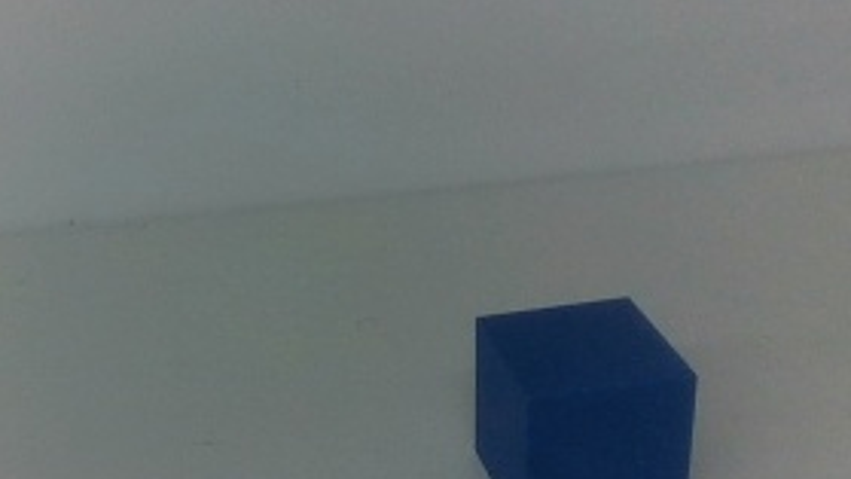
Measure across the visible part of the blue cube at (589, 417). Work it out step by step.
Actual size ≈ 6.8 cm
Endpoints: (477, 432), (695, 403)
Size in pixels = sqrt((695 - 477)^2 + (432 - 403)^2) = 220 px
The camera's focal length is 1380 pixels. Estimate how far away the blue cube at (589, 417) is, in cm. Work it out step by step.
Depth = focal length * actual size / size in pixels = 1380 * 6.8 / 220 = 42.7 cm
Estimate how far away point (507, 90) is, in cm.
62.3
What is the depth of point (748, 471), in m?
0.434
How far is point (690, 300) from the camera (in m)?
0.532
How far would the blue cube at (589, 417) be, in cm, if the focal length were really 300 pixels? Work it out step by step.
Depth = focal length * actual size / size in pixels = 300 * 6.8 / 220 = 9.3 cm
